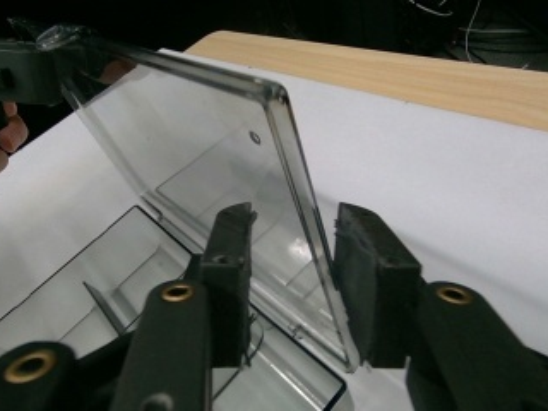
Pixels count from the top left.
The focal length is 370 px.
(1) I'd like to know which is nearer the camera: pixel (425, 124) or pixel (339, 100).
Solution: pixel (425, 124)
(2) Find the depth of pixel (360, 266). Answer in centimeters. Leave out the unit.
Solution: 8.0
(3) How far is pixel (4, 211) located from pixel (117, 327) (centimeters)? Leave out the unit.
Solution: 26.0
(4) How far does the camera sit from pixel (406, 29) (centimeters)? Leave out the unit.
Solution: 129.1
(5) Which object has the greater depth, pixel (2, 220) or pixel (117, 327)?
Solution: pixel (2, 220)
(6) What's the depth to pixel (4, 211) (centimeters)? Leave out the unit.
Solution: 39.1
